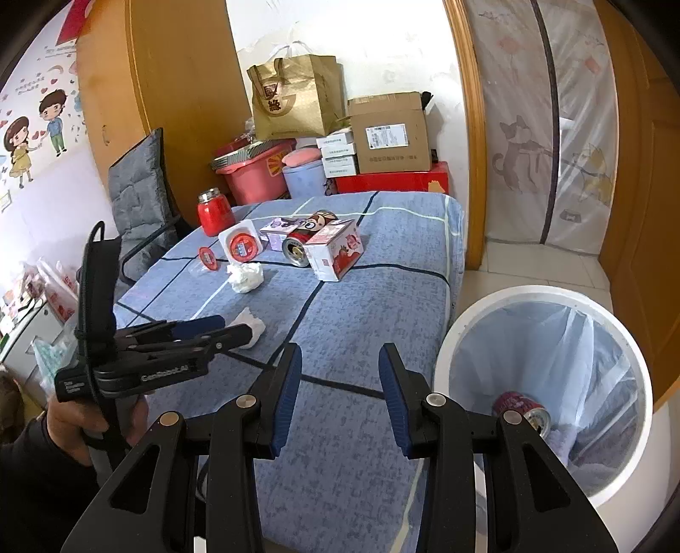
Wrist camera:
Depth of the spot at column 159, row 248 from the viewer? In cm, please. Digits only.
62.1
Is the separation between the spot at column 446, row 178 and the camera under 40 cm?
nope
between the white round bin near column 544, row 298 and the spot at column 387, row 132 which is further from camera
spot at column 387, row 132
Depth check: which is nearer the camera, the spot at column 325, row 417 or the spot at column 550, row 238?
spot at column 325, row 417
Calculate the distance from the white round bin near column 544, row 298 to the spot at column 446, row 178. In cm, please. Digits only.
64.8
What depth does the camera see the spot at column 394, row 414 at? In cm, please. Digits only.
8.6
